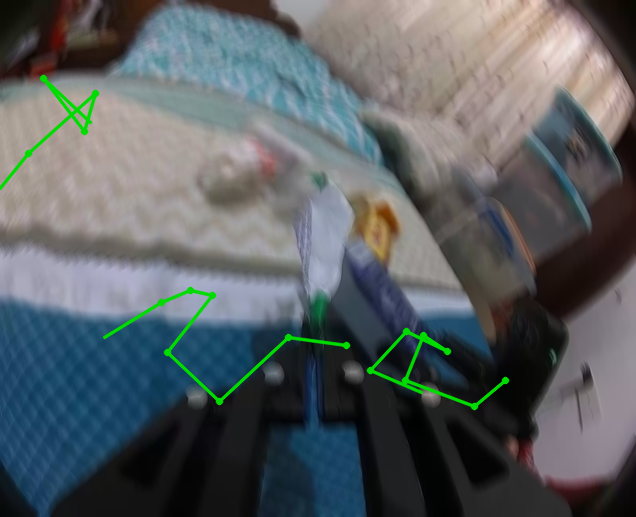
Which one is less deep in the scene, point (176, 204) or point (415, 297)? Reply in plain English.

Of point (176, 204) and point (415, 297), the camera is closer to point (176, 204).

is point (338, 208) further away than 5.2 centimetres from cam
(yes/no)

Yes

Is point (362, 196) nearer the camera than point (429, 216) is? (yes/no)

Yes

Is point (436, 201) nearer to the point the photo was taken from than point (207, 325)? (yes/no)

No

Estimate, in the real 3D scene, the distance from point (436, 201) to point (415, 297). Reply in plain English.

A string stretched from point (436, 201) to point (415, 297) would measure 53.0 centimetres.

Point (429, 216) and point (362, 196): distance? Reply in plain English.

A straight line from point (429, 216) to point (362, 196) would be 51.4 centimetres long.

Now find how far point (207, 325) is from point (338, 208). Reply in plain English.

A straight line from point (338, 208) to point (207, 325) would be 11.1 centimetres long.

